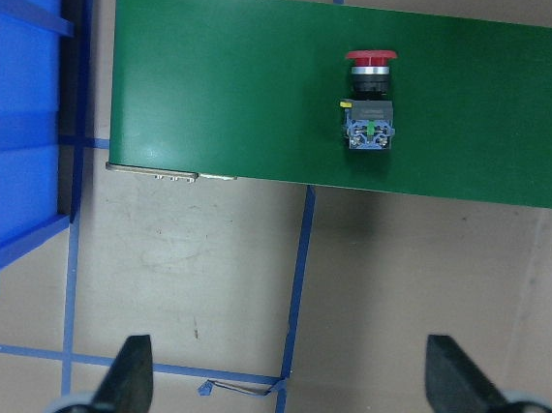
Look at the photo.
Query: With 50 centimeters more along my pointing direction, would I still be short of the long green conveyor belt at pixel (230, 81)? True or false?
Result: False.
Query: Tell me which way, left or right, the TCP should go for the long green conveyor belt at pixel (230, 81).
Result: Left.
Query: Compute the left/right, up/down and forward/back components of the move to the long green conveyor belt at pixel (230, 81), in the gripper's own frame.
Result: Left 3.7 centimeters, up 11.7 centimeters and forward 23.2 centimeters.
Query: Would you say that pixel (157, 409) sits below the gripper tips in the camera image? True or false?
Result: True.
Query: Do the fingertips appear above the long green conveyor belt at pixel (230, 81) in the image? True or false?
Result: False.
